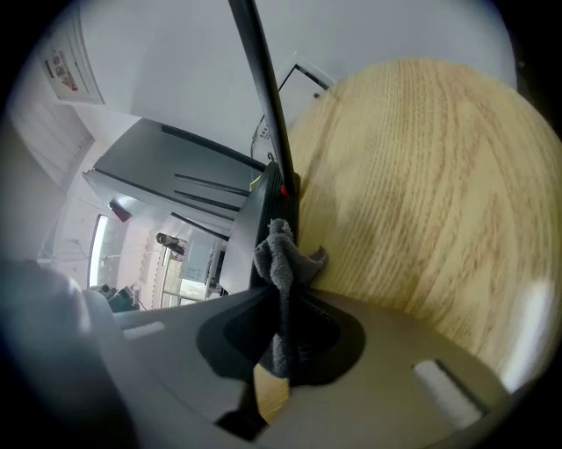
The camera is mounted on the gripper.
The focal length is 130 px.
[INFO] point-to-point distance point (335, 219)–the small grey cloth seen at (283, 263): 5 centimetres
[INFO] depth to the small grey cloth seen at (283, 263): 10 centimetres
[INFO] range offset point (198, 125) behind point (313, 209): 26 centimetres
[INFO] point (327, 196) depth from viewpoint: 12 centimetres
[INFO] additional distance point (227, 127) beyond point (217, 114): 5 centimetres
